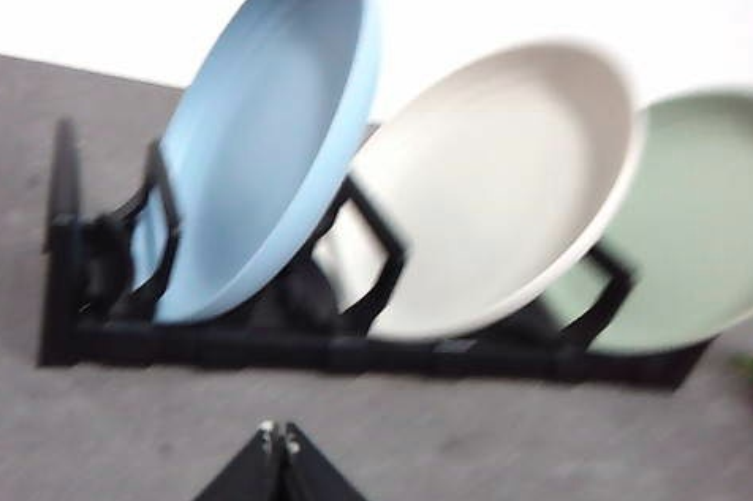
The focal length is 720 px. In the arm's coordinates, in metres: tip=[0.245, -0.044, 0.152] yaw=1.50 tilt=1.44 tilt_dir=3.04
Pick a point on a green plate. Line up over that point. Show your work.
Green plate: pixel (690, 226)
Where the gripper would land: below the picture
Gap right in the picture: about 0.278 m
Gap up in the picture: about 0.330 m
Picture right, in the arm's axes = (cos(yaw), sin(yaw)) = (cos(1.50), sin(1.50)) = (0.071, 0.997)
Picture up, in the arm's axes = (-sin(yaw), cos(yaw)) = (-0.997, 0.071)
Move = gap right * picture right + gap up * picture up = 0.278 * (0.071, 0.997) + 0.330 * (-0.997, 0.071) = (-0.309, 0.301) m
New position = tip + move = (0.245, -0.044) + (-0.309, 0.301) = (-0.064, 0.257) m
Distance to move = sqrt((-0.309)^2 + 0.301^2) = 0.431 m
Lined up before the move (within 0.02 m)? 0.431 >= 0.02, so no
